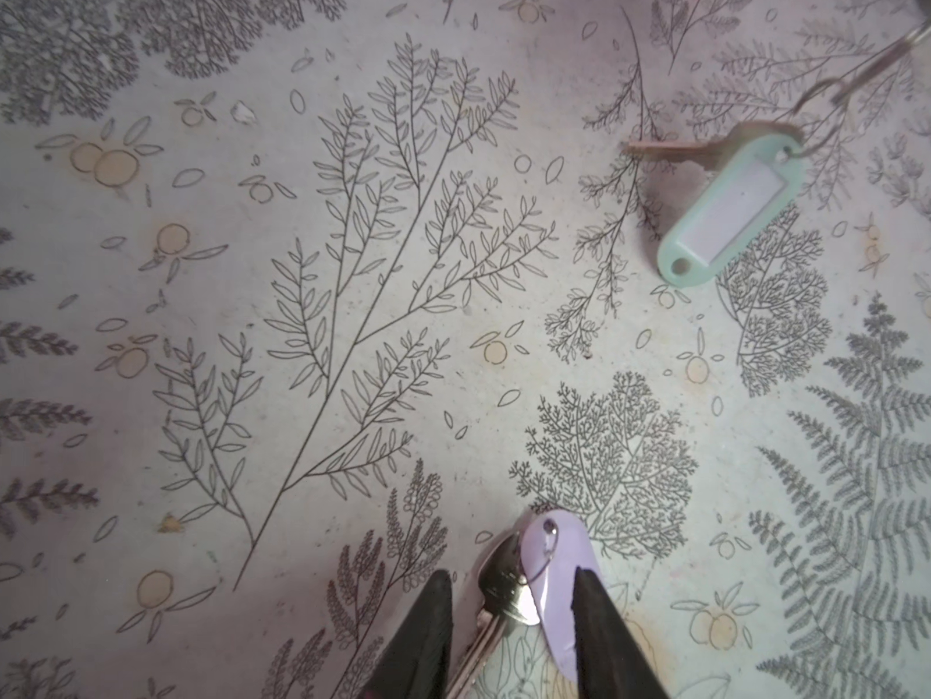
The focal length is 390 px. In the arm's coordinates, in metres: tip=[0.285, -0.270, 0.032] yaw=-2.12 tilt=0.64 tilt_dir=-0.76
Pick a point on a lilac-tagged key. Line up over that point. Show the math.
Lilac-tagged key: pixel (557, 549)
Spot straight below the gripper: (499, 562)
Gap right in the picture ≈ 0.018 m
Gap up in the picture ≈ 0.003 m
Picture right, in the arm's axes = (cos(yaw), sin(yaw)) = (cos(-2.12), sin(-2.12)) = (-0.522, -0.853)
Picture up, in the arm's axes = (-sin(yaw), cos(yaw)) = (0.853, -0.522)
Move = gap right × picture right + gap up × picture up = 0.018 × (-0.522, -0.853) + 0.003 × (0.853, -0.522) = (-0.007, -0.017) m
Target = tip + move = (0.285, -0.270) + (-0.007, -0.017) = (0.278, -0.287) m
Distance to move = √((-0.007)² + (-0.017)²) = 0.018 m
Lined up already (within 0.02 m)? 0.018 < 0.02, so yes
